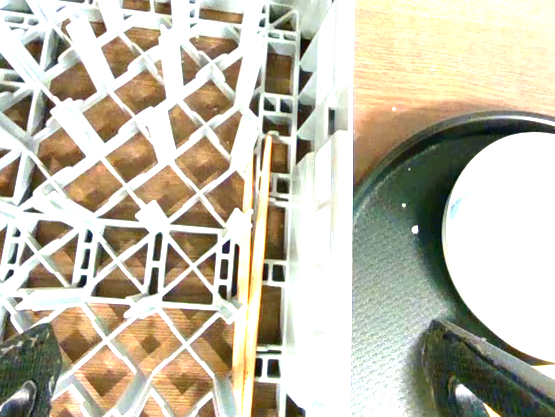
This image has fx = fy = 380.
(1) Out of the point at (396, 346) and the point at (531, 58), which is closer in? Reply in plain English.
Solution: The point at (396, 346), I think.
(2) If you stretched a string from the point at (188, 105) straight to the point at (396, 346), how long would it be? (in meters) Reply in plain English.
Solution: roughly 0.25 metres
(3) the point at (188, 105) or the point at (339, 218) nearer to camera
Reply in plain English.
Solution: The point at (339, 218), it seems.
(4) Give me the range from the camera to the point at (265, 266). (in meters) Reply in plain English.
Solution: Approximately 0.28 metres.
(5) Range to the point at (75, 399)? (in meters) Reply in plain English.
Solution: The camera is 0.25 metres from the point at (75, 399).
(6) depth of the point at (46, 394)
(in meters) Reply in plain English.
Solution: 0.08 metres, roughly.
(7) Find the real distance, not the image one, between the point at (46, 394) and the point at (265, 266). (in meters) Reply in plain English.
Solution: That's roughly 0.21 metres.
